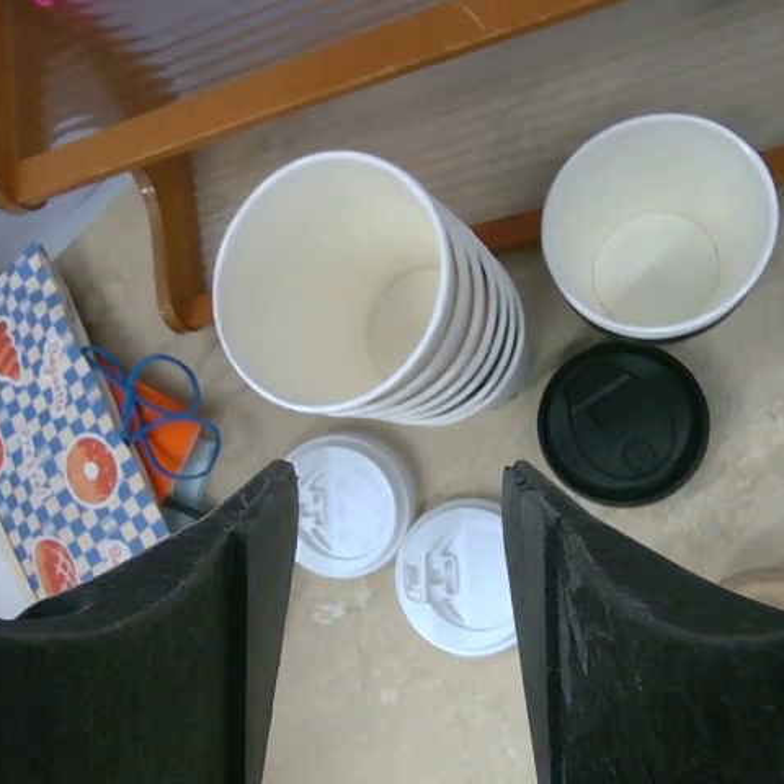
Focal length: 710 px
<question>Am I to the right of the paper cup at [660, 211], meaning I should slide left?
(A) No
(B) Yes</question>
<answer>(A)</answer>
<question>tcp to the paper cup at [660, 211] along the approach axis, how far
(A) 21.8 centimeters
(B) 10.5 centimeters</question>
<answer>(A)</answer>
